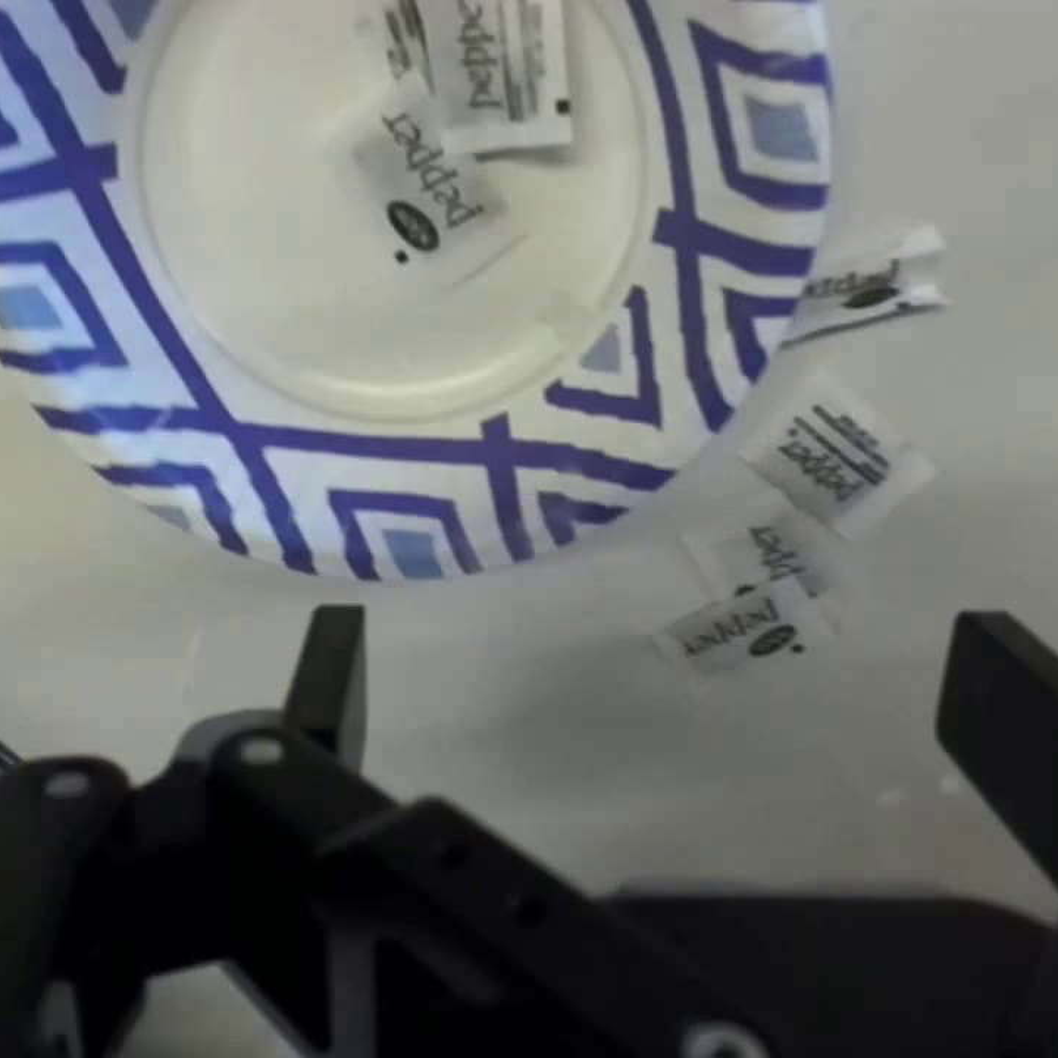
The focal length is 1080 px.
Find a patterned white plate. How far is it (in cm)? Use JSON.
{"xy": [340, 490], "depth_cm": 22.0}
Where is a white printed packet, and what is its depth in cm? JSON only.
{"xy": [829, 453], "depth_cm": 24.2}
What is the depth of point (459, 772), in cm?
29.2
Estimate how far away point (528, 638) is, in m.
0.269
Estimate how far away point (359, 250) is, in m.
0.217
